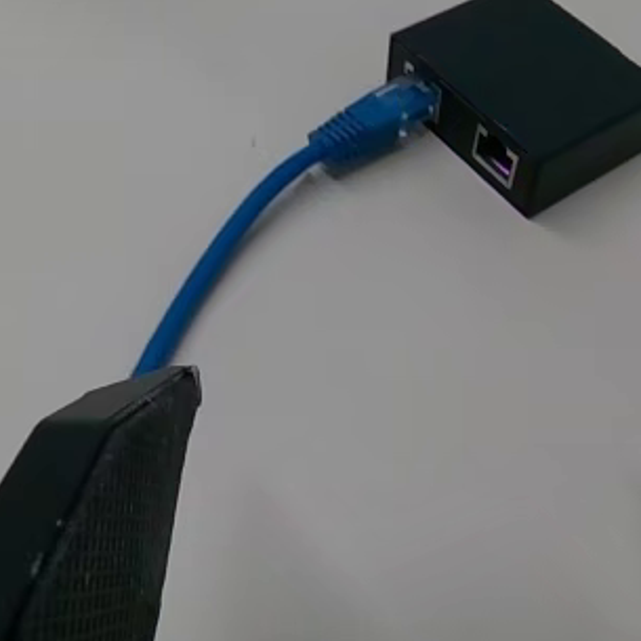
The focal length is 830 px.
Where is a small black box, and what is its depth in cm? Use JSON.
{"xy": [545, 110], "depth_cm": 18.5}
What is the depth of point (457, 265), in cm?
18.4
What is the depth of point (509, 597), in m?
0.130
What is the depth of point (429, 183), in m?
0.197
